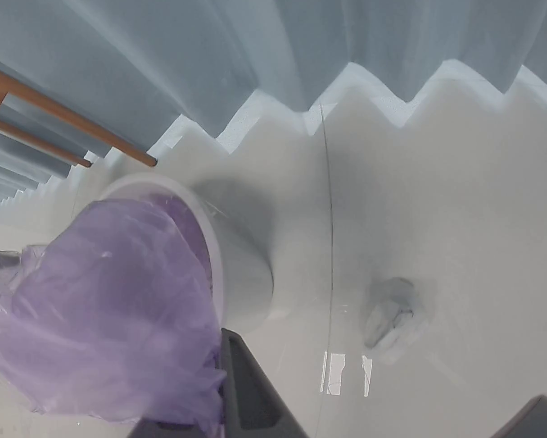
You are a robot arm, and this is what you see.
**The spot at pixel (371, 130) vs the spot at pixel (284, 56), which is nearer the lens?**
spot at pixel (284, 56)

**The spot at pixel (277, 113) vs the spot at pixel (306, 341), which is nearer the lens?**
spot at pixel (306, 341)

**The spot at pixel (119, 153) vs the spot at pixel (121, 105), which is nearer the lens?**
spot at pixel (121, 105)

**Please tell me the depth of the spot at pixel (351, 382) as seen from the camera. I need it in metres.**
0.311

